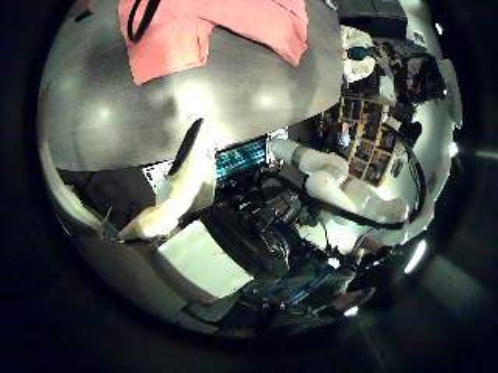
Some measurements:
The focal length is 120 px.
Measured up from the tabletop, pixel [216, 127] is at zero centimetres.
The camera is twenty-seven centimetres above the tabletop.
